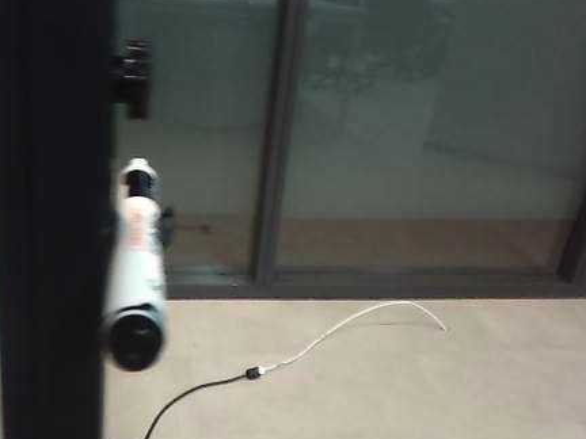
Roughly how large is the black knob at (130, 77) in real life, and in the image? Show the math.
Physical size ~ 2.0 cm
Endpoints: (130, 41), (130, 117)
Apparent size = 117 - 41 = 76 px
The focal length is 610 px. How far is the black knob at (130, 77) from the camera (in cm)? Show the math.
Distance from the camera = focal length * physical size / apparent size = 610 * 2.0 / 76 = 16.1 cm
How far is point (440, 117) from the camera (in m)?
1.74
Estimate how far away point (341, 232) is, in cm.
187.6
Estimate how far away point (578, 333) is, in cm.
195.3
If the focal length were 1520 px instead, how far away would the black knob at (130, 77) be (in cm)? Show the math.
Distance from the camera = focal length * physical size / apparent size = 1520 * 2.0 / 76 = 40.0 cm
